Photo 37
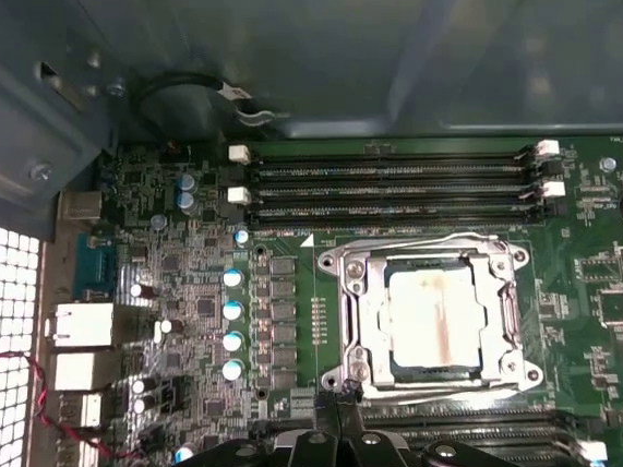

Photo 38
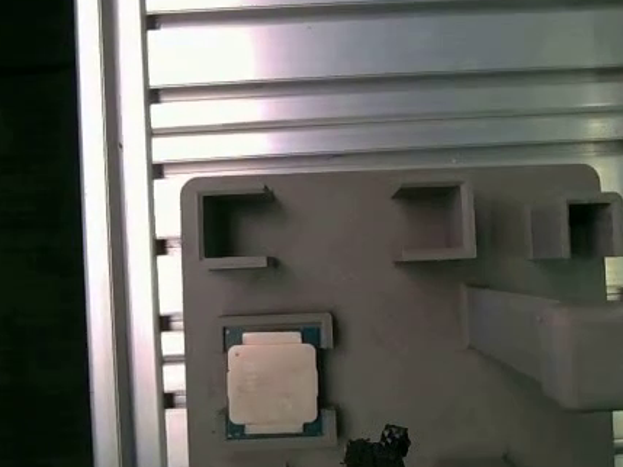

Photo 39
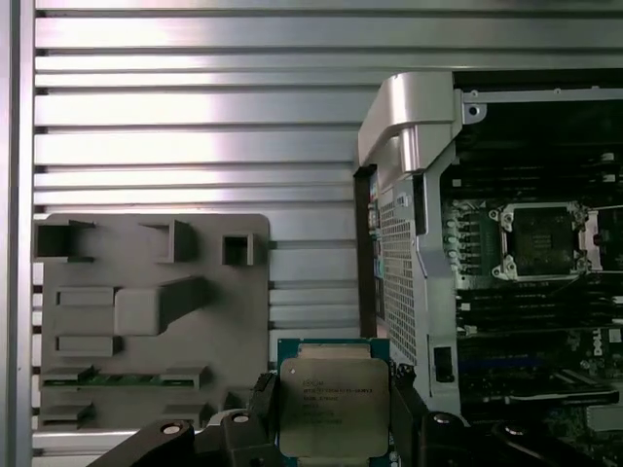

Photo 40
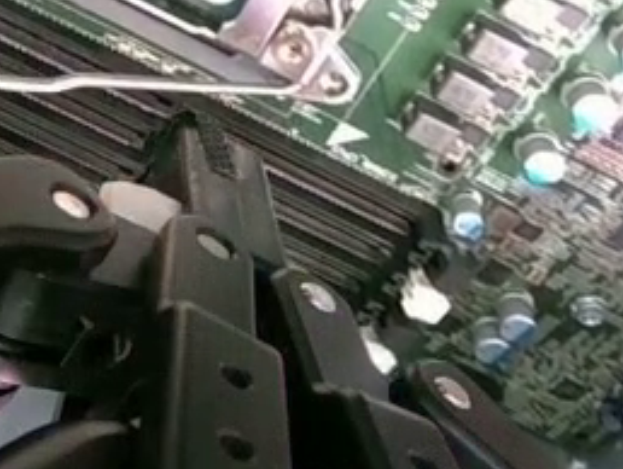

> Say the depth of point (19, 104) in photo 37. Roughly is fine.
Around 12 cm.
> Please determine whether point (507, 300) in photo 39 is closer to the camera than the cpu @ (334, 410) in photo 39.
No.
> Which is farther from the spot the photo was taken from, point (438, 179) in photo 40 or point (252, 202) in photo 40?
Point (438, 179) in photo 40.
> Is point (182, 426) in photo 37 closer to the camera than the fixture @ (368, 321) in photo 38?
Yes.
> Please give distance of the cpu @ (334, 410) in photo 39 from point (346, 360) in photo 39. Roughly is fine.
Around 2 cm.
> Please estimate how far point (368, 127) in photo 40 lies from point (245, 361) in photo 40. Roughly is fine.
Around 12 cm.
